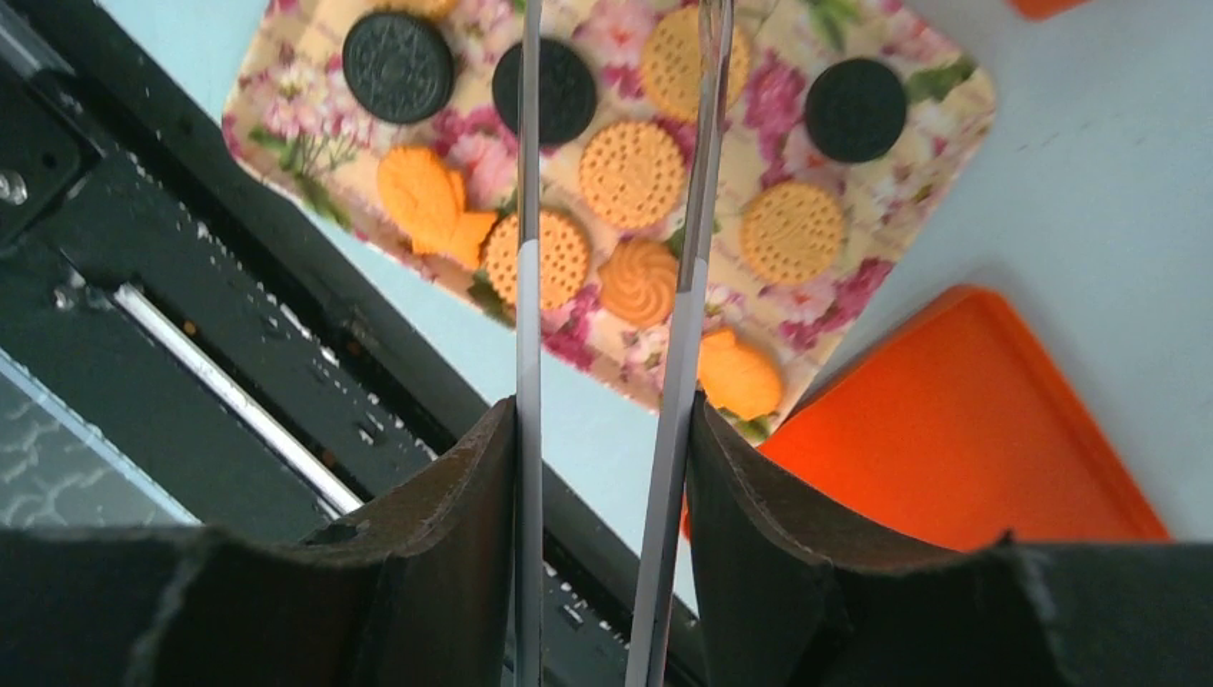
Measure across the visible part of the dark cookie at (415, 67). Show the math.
Actual size ≈ 4.7 cm
Edges: (344, 67), (454, 67)
Size in pixels = 454 - 344 = 110 px
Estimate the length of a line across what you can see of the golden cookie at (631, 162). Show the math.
Actual size ≈ 4.7 cm
Edges: (631, 122), (631, 228)
Size in pixels = 228 - 122 = 106 px
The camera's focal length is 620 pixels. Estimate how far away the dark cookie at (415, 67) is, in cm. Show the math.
Depth = focal length · actual size / size in pixels = 620 · 4.7 / 110 = 26.5 cm
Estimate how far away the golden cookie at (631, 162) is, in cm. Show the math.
Depth = focal length · actual size / size in pixels = 620 · 4.7 / 106 = 27.5 cm
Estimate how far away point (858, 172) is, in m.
0.294
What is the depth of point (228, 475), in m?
0.319
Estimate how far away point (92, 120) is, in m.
0.280
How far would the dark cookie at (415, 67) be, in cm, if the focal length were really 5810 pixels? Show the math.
Depth = focal length · actual size / size in pixels = 5810 · 4.7 / 110 = 248.2 cm
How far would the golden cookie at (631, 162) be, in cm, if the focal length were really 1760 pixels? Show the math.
Depth = focal length · actual size / size in pixels = 1760 · 4.7 / 106 = 78.0 cm
